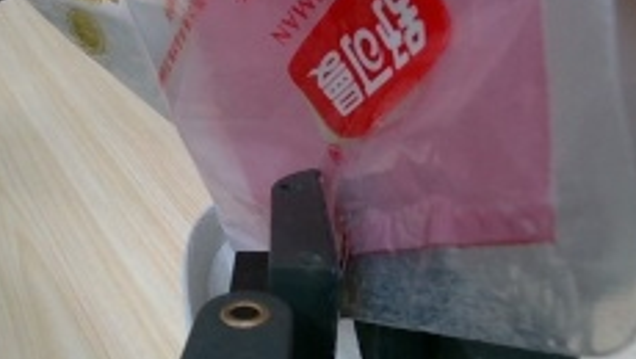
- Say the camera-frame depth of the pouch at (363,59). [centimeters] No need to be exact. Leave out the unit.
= 8
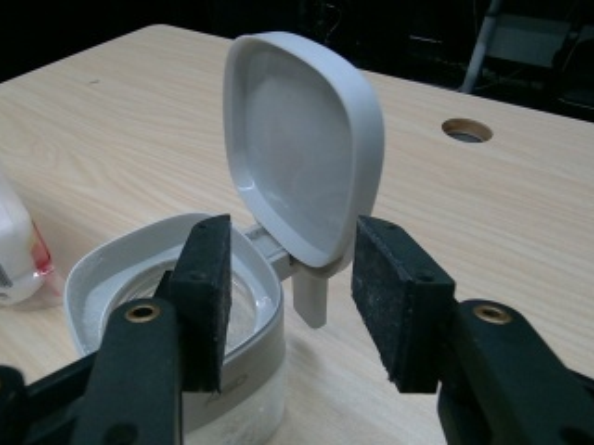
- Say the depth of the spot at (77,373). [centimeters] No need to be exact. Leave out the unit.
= 6
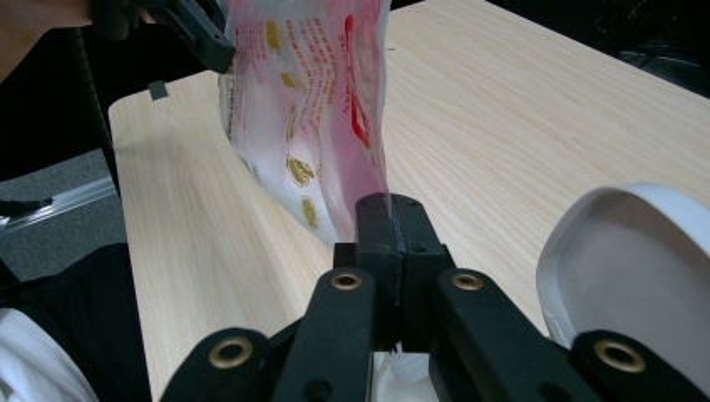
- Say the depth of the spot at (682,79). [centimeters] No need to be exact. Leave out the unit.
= 141
